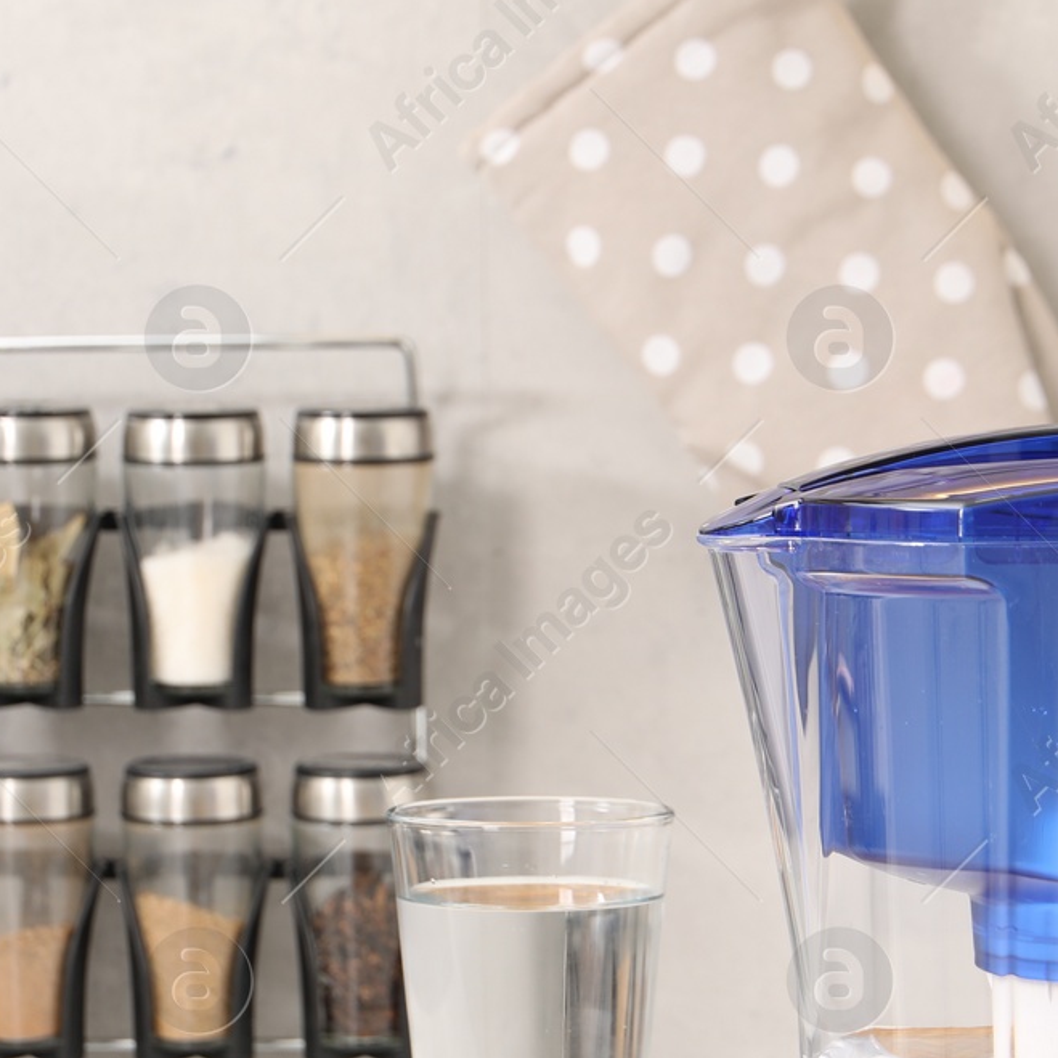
Looking through the camera, the hanging oven mitt is about 1.32 meters away.
In the real scene, the hanging oven mitt @ [776, 220] and the point at [204, 630] are separated by 0.27 meters, point to point.
The drinking glass sits 1.01 meters from the camera.
The point at [923, 114] lies at roughly 1.35 meters from the camera.
The point at [750, 146] is at a depth of 1.32 meters.
The range from the camera to the point at [204, 630] is 1.32 meters.
